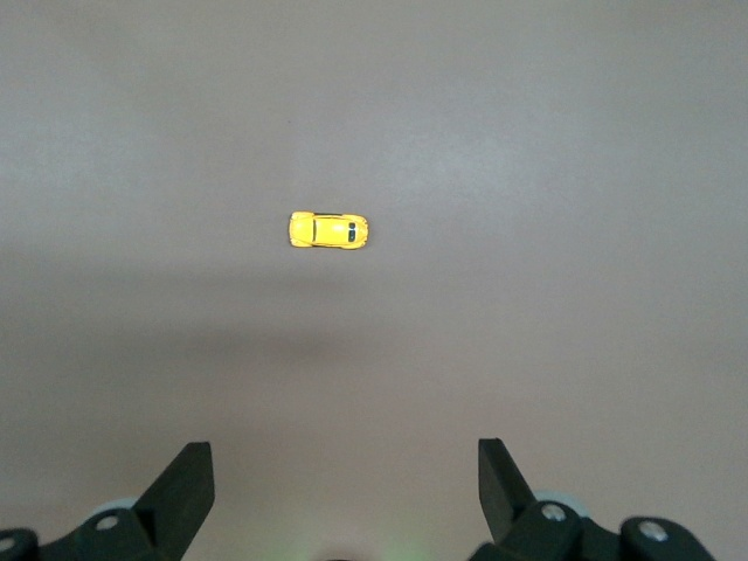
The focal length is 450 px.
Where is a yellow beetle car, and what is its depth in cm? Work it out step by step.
Location: (310, 228)
Opposite edges: (289, 229), (367, 231)
Size in pixels = √((367 − 289)² + (231 − 229)²) = 78 px
Actual size ≈ 10.2 cm
Distance = focal length × actual size / size in pixels = 450 × 10.2 / 78 = 58.8 cm
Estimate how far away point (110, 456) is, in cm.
66.8
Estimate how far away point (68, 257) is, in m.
0.626
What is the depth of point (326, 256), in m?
0.629
